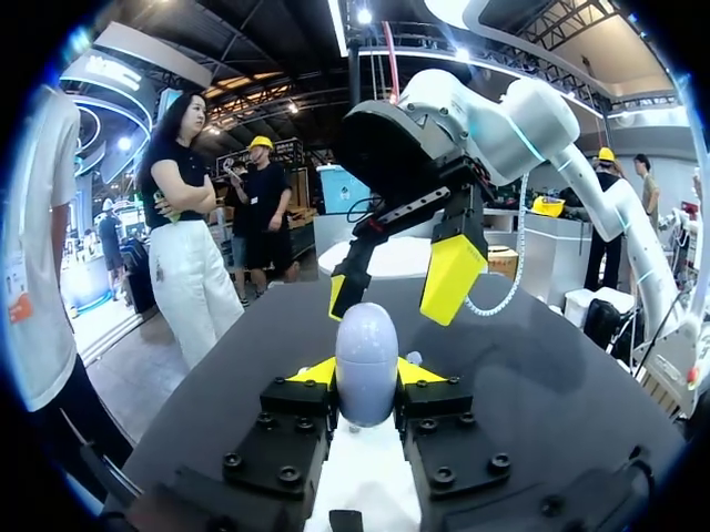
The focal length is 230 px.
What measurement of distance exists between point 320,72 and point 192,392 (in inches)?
216.69

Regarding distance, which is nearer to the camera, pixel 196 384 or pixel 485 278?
pixel 196 384

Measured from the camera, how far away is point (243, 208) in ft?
6.225

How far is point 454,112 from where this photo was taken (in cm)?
19.0

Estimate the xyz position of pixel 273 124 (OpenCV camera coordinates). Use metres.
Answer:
(-2.527, -4.018, 5.116)

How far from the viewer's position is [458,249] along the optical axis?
0.336 feet

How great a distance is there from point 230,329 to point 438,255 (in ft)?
1.439

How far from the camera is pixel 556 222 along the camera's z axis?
1411 mm

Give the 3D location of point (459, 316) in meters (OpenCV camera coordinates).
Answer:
(0.180, 0.087, 0.417)

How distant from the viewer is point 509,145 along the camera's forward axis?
0.710ft

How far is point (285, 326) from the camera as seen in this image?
41.8 cm

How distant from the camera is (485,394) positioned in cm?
22.2

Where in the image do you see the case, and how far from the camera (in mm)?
[366,357], 79 mm

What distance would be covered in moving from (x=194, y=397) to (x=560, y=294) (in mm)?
2457

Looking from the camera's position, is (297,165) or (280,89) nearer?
(280,89)

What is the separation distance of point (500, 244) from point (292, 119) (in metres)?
5.886

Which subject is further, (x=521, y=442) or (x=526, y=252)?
(x=526, y=252)

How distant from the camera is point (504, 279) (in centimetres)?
57.9
